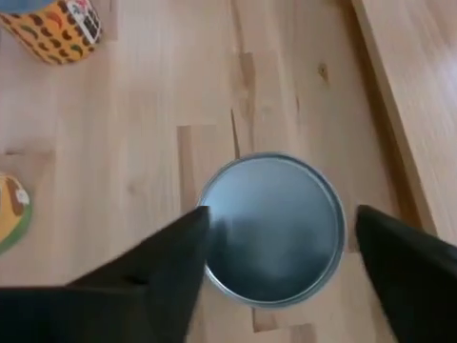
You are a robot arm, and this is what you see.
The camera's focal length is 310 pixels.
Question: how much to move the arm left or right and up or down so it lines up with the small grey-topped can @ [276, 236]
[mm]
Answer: Correction is 3 mm left and 18 mm down.

